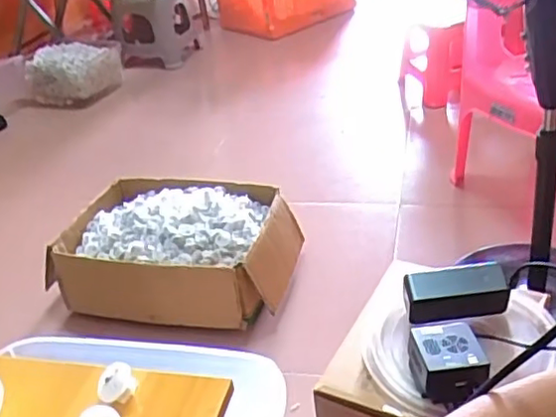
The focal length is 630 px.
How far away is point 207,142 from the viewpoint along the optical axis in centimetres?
185.2

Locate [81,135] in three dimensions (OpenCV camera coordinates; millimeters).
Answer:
(-537, -200, 1777)

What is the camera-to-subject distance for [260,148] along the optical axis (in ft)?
6.284

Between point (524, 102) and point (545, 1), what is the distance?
0.340 meters

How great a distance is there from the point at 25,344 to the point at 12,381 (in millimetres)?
375

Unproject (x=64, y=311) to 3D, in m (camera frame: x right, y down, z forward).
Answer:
(-0.444, 0.215, 1.342)

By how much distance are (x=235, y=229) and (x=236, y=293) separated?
12.9 centimetres

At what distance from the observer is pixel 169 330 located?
125.0 cm

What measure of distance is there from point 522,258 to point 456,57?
771 millimetres

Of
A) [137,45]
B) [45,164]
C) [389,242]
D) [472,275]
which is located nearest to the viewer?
[472,275]

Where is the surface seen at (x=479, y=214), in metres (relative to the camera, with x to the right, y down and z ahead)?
(0.442, 0.014, 1.350)

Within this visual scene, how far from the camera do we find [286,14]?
211.1cm

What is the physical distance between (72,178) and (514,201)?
3.744ft

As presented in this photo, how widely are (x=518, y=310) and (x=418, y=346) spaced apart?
0.174 meters

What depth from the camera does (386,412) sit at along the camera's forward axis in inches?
27.51

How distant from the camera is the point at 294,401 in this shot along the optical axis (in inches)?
42.90

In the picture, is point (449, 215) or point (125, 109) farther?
point (125, 109)

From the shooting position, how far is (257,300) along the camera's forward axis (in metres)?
1.211

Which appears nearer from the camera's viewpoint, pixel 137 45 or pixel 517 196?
pixel 517 196

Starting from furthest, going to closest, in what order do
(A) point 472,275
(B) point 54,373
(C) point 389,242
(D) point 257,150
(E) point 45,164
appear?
(D) point 257,150 > (E) point 45,164 > (C) point 389,242 > (A) point 472,275 > (B) point 54,373

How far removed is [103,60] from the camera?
1950 mm

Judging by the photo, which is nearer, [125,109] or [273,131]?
[125,109]

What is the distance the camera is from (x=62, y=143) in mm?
1752
